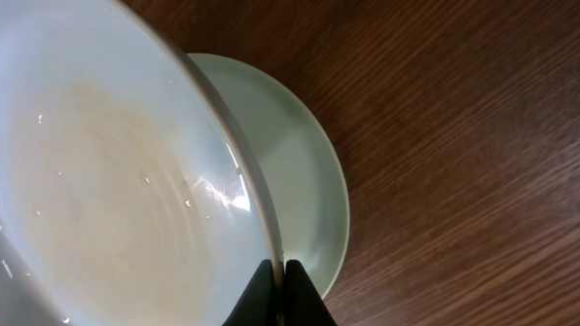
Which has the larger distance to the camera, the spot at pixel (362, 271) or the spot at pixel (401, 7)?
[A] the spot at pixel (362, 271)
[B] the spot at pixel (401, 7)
A

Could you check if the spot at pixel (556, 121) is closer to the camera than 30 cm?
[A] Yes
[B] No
A

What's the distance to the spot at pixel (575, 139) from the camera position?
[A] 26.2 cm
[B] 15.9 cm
B

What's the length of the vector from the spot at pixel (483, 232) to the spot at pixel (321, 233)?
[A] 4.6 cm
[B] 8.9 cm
B

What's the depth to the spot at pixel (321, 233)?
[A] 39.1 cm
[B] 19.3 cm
B

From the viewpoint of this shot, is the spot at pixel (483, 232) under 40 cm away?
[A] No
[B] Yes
B

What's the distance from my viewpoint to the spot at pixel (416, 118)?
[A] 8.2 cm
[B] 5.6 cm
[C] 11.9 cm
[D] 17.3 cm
D

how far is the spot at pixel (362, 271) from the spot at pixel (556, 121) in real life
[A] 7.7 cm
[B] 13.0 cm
B

